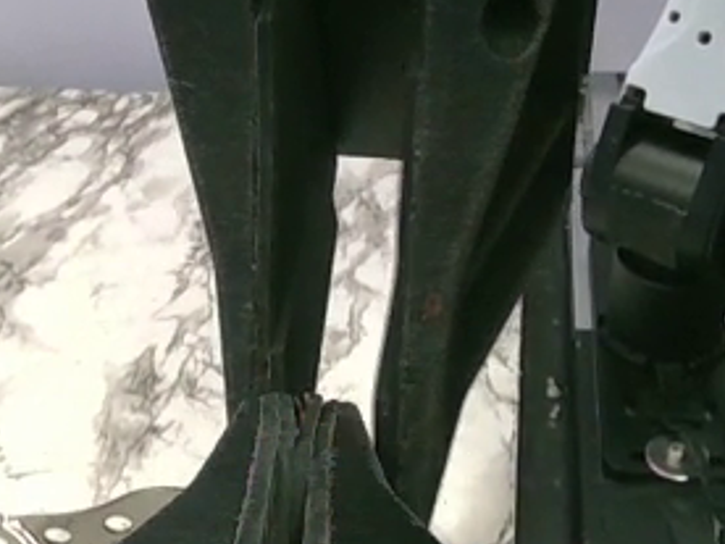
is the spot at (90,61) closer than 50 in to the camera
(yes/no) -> Yes.
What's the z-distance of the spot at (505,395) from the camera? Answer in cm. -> 55.0 cm.
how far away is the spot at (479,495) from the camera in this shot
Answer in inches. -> 19.6 in.
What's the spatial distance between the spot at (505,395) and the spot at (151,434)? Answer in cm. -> 18.8 cm.
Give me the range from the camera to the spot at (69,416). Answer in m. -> 0.545 m.
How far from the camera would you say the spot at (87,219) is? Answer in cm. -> 69.1 cm.
